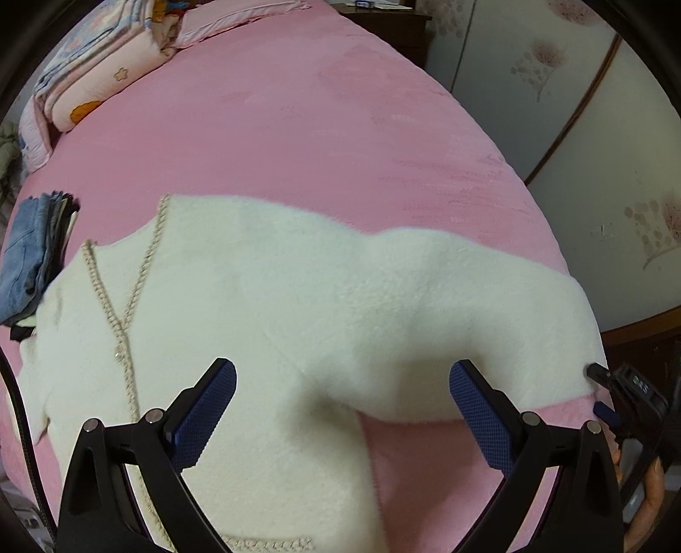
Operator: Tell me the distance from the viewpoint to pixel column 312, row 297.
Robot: 203 mm
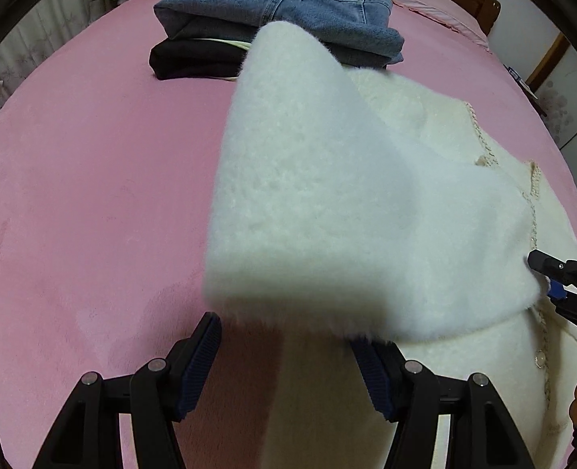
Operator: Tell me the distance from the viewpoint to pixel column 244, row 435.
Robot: 96 mm
